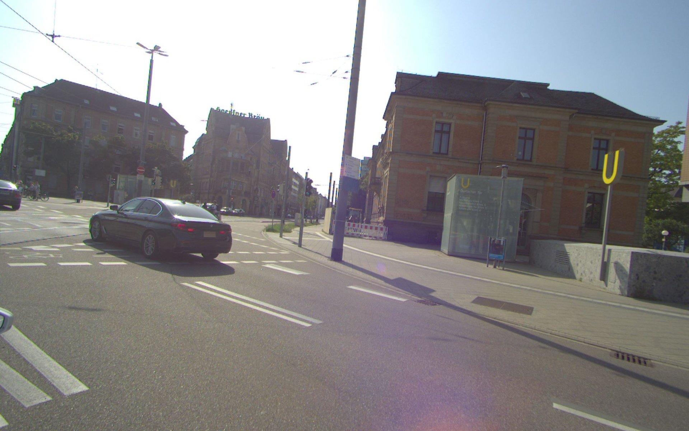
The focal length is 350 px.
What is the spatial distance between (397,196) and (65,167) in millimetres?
62483

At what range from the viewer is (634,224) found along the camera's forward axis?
89.7 feet

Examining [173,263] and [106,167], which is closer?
[173,263]

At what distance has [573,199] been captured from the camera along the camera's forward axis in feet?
89.8

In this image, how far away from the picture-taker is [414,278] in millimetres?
10777

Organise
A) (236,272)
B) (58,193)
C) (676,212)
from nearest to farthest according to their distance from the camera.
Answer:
(236,272) → (676,212) → (58,193)

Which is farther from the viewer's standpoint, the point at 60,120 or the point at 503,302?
the point at 60,120

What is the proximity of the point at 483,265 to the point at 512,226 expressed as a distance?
4172 mm

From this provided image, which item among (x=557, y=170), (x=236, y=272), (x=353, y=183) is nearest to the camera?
(x=236, y=272)

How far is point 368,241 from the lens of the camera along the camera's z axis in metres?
24.9

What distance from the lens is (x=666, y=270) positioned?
1048 centimetres

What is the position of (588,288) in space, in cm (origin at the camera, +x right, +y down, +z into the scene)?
(809, 202, 1181)

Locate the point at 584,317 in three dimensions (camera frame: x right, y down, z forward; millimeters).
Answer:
(5222, 1943, 7755)

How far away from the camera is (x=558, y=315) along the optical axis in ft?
25.5

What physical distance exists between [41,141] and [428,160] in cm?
5609

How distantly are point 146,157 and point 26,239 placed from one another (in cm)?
5821

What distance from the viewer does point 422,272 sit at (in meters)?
12.1

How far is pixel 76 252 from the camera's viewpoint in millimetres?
8230

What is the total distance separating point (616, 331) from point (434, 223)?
67.5ft

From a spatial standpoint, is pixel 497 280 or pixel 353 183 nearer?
pixel 497 280

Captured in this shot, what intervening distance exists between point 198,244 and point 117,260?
1849 millimetres

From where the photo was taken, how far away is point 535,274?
46.6 feet

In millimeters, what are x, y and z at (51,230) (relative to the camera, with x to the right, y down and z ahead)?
(-9670, 177, 11637)
